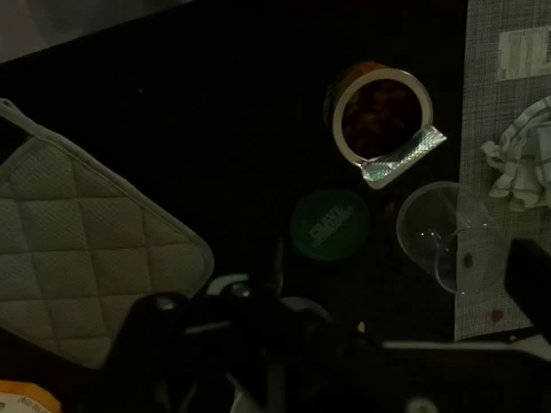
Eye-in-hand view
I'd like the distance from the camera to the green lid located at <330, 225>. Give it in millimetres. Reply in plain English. In camera coordinates, the green lid located at <330, 225> has a depth of 448 millimetres.
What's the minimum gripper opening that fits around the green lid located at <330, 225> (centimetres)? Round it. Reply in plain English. The green lid located at <330, 225> is approximately 9 centimetres in width.
